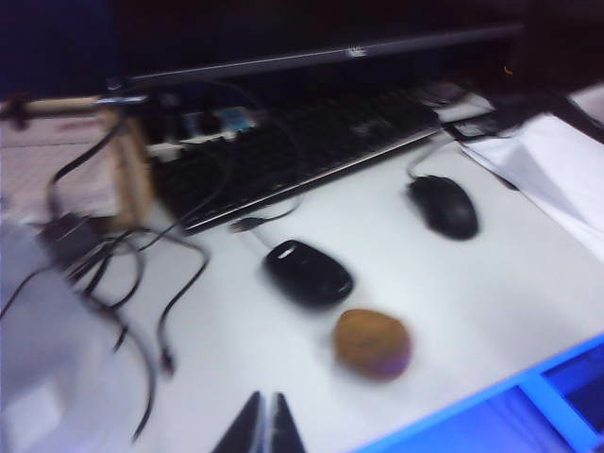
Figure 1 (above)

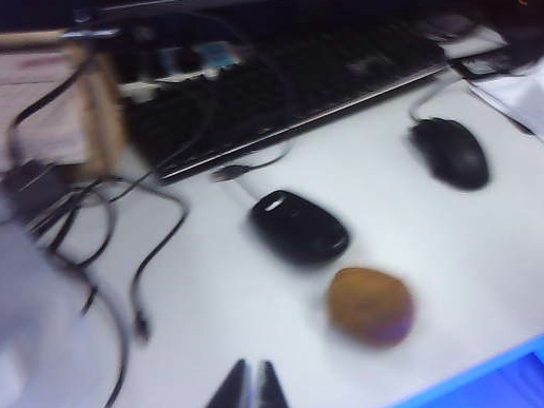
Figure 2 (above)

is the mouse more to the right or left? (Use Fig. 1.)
right

